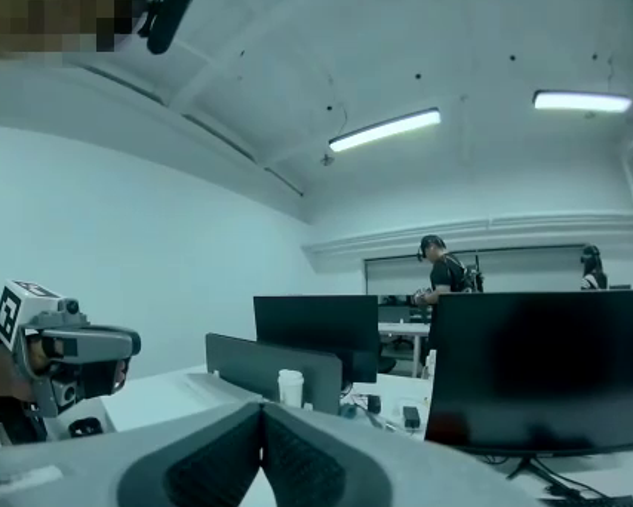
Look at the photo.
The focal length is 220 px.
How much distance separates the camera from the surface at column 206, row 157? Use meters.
Around 2.422 meters.
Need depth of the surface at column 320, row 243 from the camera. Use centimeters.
Around 385.9 centimeters.
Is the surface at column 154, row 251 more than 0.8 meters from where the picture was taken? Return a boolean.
True
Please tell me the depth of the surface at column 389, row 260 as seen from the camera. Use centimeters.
Around 407.3 centimeters.
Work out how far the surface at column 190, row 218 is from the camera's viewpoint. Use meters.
Around 2.051 meters.
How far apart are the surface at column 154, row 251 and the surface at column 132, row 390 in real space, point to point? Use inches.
Around 50.4 inches.
